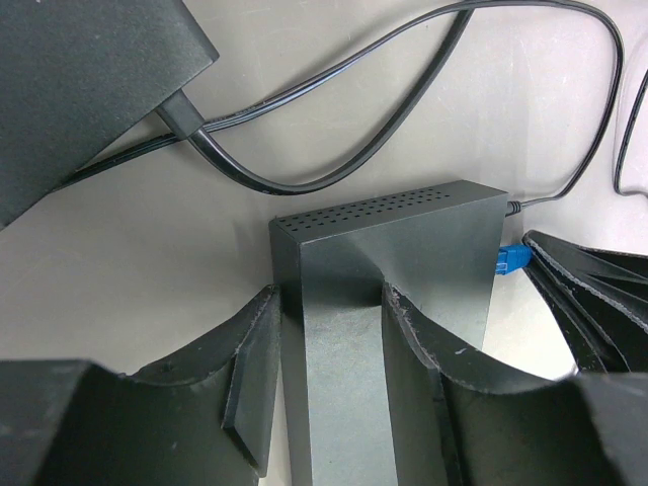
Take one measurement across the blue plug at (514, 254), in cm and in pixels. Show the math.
Physical size ≈ 1.3 cm
Edge pixels: (514, 245), (514, 270)
Apparent size = 270 − 245 = 25 px
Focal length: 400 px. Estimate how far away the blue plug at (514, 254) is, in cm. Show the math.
Distance from the camera = focal length × physical size / apparent size = 400 × 1.3 / 25 = 20.8 cm
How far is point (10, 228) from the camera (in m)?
0.10
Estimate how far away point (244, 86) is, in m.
0.12
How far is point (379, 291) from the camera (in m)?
0.15
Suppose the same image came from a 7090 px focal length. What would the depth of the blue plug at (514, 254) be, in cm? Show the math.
Distance from the camera = focal length × physical size / apparent size = 7090 × 1.3 / 25 = 368.7 cm
